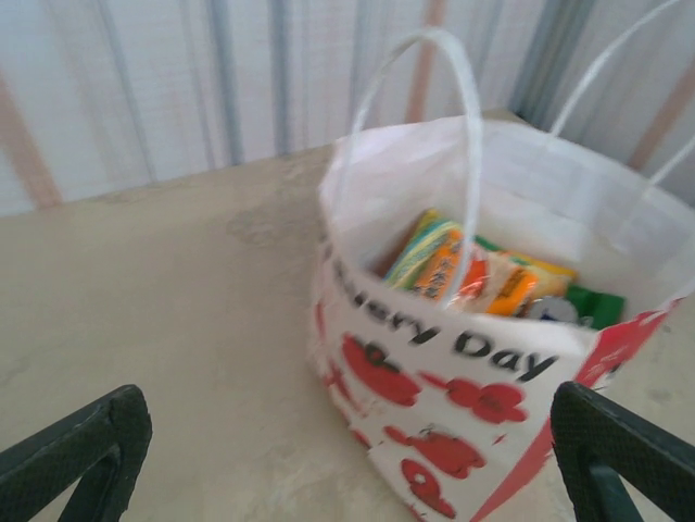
> how far away is the spot at pixel column 439, row 385 from the camera in this shot
Give it in metres. A rough figure will do. Just the number.
0.21
> Say the depth of the spot at pixel column 341, row 158. Give it in metres. A rough figure will do. Just the number.
0.26
> Looking at this photo, what's the depth of the spot at pixel column 388, row 199? Give it in metres. A rough figure will do. Just the number.
0.32
> Camera-to-spot at pixel column 477, row 397 range? Give it in metres. A rough figure will do. Just the number.
0.21
> please estimate depth for the spot at pixel column 84, row 162
Give it in metres. A rough figure will do. Just the number.
0.57
> Need depth of the spot at pixel column 380, row 202 from the camera. Give it in metres. A rough figure will do. Just the number.
0.32
> Estimate the distance that separates the spot at pixel column 84, row 162 and the spot at pixel column 341, row 158. Give it in metres. A rough figure will do. Just the number.
0.48
